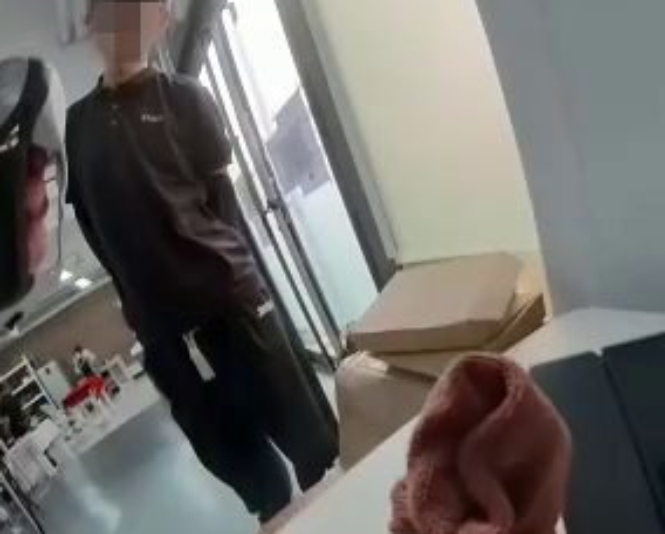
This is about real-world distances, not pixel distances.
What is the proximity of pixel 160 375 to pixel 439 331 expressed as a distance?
0.74 m

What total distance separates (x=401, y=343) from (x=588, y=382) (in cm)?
39.8

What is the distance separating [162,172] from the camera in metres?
0.87

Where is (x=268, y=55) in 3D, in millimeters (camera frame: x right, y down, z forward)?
(-334, -980, 1668)

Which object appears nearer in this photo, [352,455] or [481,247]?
[352,455]

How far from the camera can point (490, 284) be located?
0.49 metres

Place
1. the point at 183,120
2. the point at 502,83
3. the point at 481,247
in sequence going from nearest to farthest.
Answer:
the point at 502,83 → the point at 183,120 → the point at 481,247

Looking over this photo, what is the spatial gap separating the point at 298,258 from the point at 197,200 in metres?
1.14

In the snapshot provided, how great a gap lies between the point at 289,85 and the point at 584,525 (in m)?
1.77

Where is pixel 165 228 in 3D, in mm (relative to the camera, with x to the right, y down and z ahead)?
(-391, -99, 863)

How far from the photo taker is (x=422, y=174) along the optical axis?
1.18 metres

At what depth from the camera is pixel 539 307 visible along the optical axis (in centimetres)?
50.7

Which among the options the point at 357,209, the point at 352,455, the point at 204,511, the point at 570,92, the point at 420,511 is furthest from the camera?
the point at 204,511

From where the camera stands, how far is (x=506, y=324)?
1.477ft

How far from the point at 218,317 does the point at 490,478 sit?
0.88m

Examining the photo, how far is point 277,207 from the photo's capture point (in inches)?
79.58

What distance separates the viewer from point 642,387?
0.410ft

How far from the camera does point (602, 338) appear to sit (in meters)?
0.33

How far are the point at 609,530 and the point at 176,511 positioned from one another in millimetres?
2515

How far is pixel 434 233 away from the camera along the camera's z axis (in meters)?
1.23

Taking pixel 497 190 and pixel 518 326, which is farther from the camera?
pixel 497 190

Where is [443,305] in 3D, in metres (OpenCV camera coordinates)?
(0.165, 0.055, 0.515)

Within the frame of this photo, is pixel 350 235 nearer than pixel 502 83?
No
